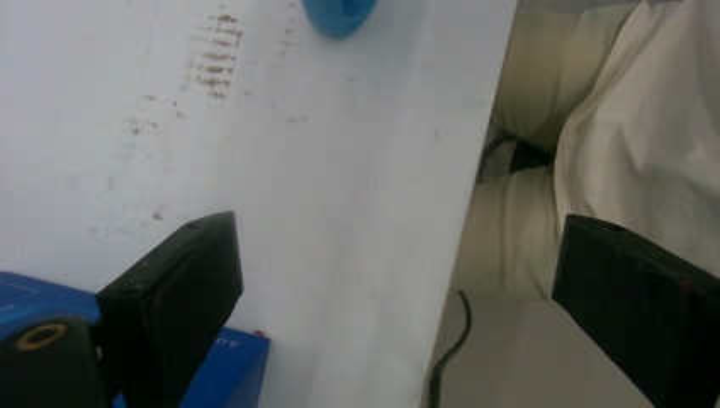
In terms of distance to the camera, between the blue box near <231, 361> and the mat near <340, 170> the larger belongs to the mat.
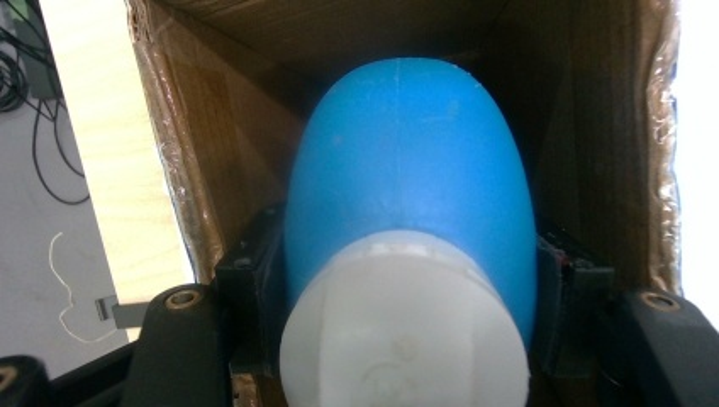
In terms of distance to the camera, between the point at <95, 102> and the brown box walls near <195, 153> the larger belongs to the point at <95, 102>.
